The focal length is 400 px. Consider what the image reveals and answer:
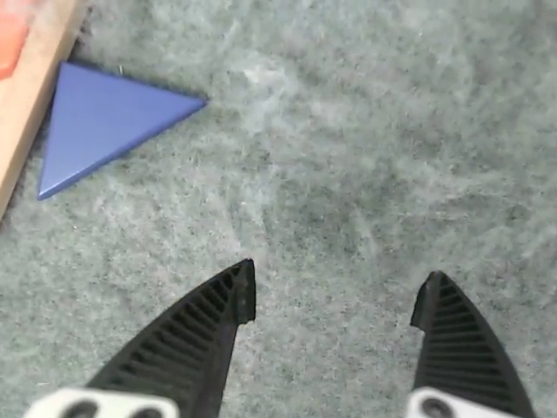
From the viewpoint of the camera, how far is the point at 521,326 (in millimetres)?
163

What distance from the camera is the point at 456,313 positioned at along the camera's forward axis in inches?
4.08

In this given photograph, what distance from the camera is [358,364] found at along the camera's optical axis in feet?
0.54

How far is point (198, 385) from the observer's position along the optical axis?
3.17 inches

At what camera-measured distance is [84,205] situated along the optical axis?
0.490 feet

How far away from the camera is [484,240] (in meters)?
0.15

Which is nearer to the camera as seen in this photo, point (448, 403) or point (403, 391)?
point (448, 403)

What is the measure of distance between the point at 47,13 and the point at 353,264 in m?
0.14

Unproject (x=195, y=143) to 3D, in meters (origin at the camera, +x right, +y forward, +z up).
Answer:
(-0.030, 0.145, 0.024)

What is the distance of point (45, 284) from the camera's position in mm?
155

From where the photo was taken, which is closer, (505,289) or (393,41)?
(393,41)

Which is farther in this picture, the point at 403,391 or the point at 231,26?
the point at 403,391

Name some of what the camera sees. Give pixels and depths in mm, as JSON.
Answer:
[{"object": "purple triangle", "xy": [97, 117], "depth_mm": 135}]

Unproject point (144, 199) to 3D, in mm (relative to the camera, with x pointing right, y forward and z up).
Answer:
(-50, 149, 3)

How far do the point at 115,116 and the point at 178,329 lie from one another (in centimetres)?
7.8

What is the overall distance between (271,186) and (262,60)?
1.76 inches

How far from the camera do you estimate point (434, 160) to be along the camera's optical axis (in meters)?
0.15

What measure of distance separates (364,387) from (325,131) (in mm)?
107
